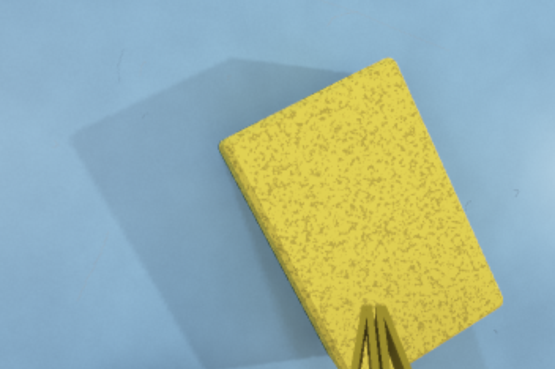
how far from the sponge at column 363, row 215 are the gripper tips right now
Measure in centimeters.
4.7 cm

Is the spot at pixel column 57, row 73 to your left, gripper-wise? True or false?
true

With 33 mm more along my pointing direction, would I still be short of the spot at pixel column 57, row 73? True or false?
true

